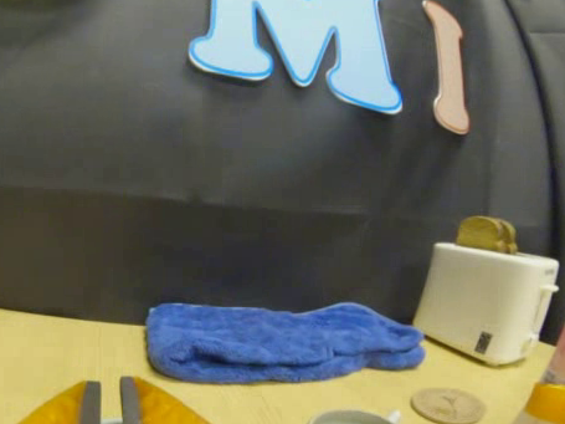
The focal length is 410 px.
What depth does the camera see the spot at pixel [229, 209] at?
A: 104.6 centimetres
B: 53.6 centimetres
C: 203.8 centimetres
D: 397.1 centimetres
B
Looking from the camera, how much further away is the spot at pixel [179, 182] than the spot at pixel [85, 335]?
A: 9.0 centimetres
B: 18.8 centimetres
A
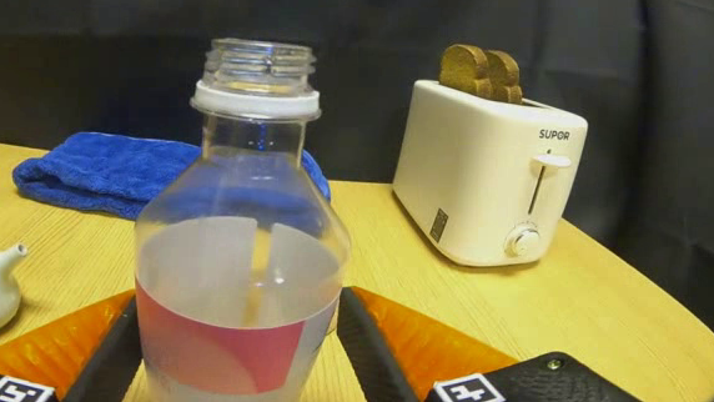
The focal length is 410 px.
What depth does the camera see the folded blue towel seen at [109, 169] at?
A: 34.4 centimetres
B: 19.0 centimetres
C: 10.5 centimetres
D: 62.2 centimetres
A
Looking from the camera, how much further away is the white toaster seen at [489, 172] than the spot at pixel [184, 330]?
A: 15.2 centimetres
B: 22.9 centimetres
B
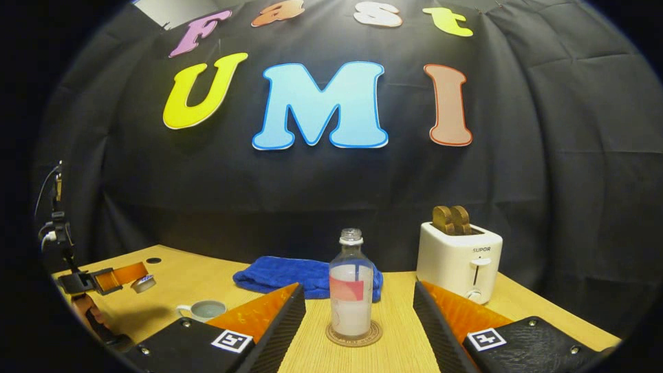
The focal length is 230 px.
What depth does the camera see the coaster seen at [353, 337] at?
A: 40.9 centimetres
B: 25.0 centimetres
B
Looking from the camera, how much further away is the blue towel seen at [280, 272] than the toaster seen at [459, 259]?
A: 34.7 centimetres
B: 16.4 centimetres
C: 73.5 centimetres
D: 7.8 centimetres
B
